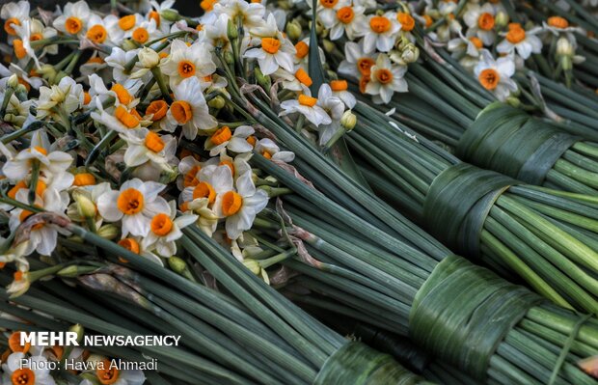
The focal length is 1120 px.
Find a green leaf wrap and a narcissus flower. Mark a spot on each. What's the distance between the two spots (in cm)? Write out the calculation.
Green leaf wrap: pixel (467, 314), depth ≈ 65.5 cm
Narcissus flower: pixel (133, 206), depth ≈ 64.0 cm
Gap in the image plane ≈ 20.3 cm
Depth gap = 65.5 - 64.0 = 1.5 cm
Distance = sqrt(gap in the image plane^2 + depth gap^2) = sqrt(20.3^2 + 1.5^2) = 20.4 cm
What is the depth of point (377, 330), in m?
0.722
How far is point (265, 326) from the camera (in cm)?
64.9
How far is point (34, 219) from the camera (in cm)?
60.7
